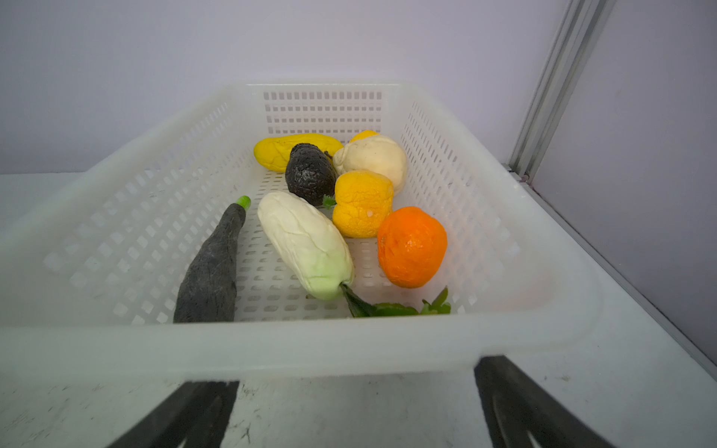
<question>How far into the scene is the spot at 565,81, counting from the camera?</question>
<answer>34.5cm</answer>
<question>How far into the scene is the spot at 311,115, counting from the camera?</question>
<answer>33.2cm</answer>
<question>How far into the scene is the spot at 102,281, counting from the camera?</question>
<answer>14.1cm</answer>
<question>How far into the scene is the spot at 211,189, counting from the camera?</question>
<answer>24.5cm</answer>
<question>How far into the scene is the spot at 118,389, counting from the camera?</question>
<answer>16.3cm</answer>
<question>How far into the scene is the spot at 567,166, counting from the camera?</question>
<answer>35.6cm</answer>
